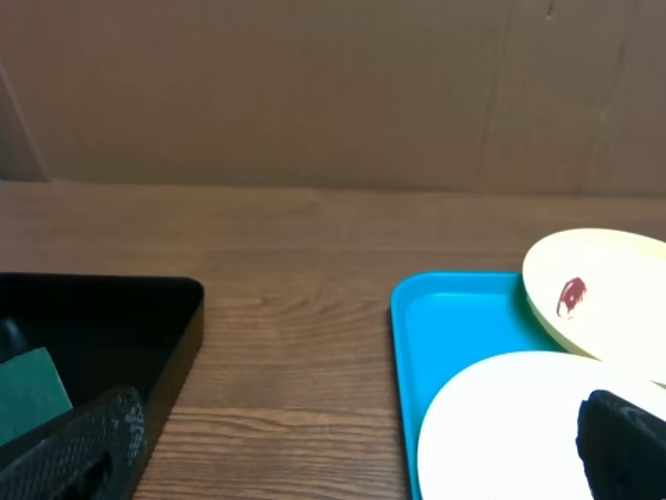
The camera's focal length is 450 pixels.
The side offset from the fingertips to the tray @ <464, 320> works out to 84 mm right.
Measured at the fingertips, my distance to the yellow-green plate @ <636, 304> is 376 mm.
Relative to the camera, the green sponge @ <2, 402> sits at a depth of 257 mm.
